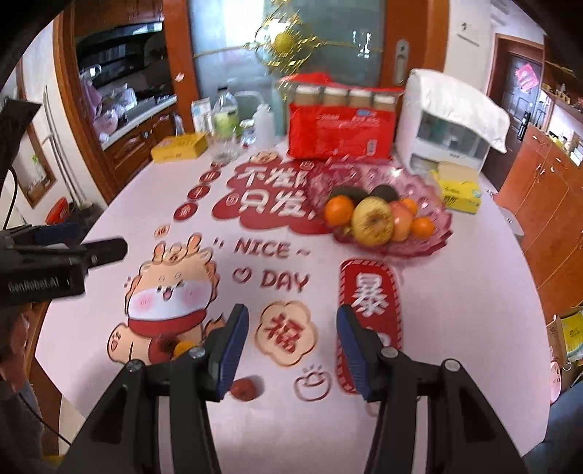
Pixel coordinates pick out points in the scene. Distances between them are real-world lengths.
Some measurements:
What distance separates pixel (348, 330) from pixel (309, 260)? ~25.0 cm.
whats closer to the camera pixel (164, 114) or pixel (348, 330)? Pixel (348, 330).
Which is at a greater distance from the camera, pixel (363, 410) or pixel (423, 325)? Pixel (423, 325).
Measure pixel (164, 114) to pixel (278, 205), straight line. ~166.8 cm.
